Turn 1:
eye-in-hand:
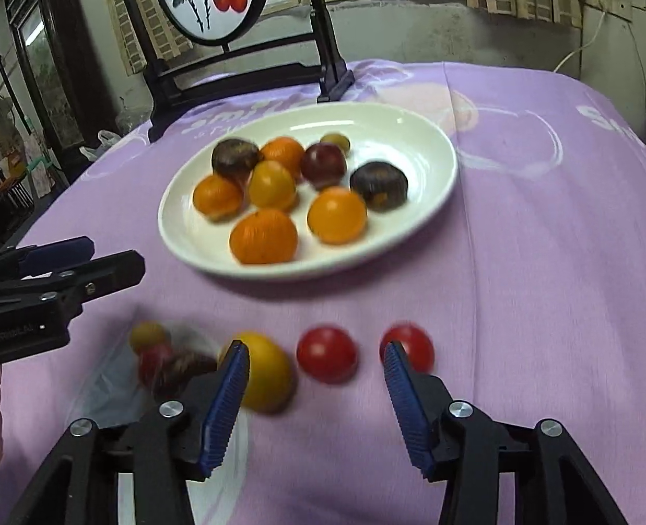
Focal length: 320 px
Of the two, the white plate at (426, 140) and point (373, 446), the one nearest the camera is point (373, 446).
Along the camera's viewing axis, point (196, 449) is 6 cm out.
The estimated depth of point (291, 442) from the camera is 14 cm.
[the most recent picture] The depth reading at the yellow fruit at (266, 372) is 14 cm.
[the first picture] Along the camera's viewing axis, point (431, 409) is 8 cm out.
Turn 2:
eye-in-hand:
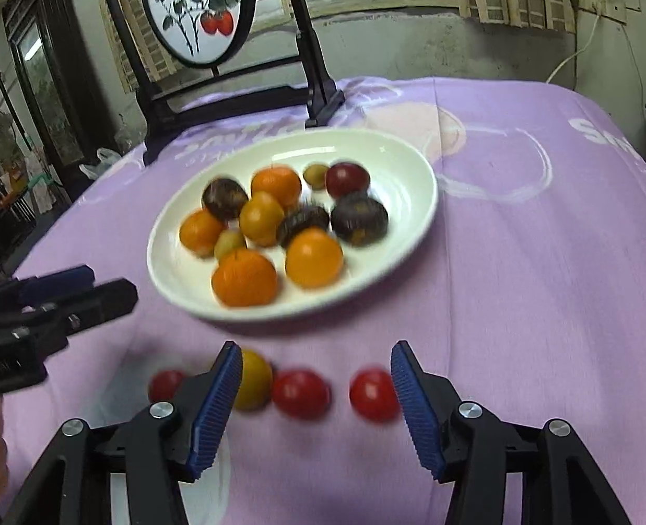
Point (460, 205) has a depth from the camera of 25 cm.
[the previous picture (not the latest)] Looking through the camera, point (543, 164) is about 24 cm away.
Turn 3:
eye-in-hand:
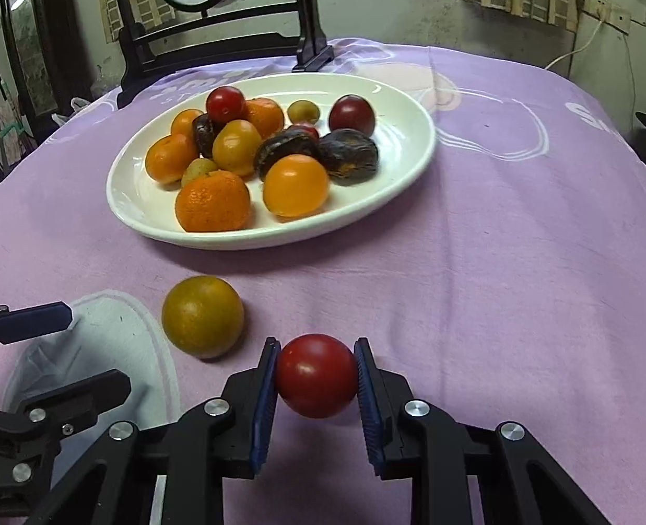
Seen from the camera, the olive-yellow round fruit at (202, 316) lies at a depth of 13 cm.
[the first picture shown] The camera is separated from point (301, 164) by 25 cm.
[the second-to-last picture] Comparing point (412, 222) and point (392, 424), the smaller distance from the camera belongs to point (392, 424).
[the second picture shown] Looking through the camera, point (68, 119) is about 111 cm away.
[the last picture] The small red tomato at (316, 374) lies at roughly 10 cm from the camera.
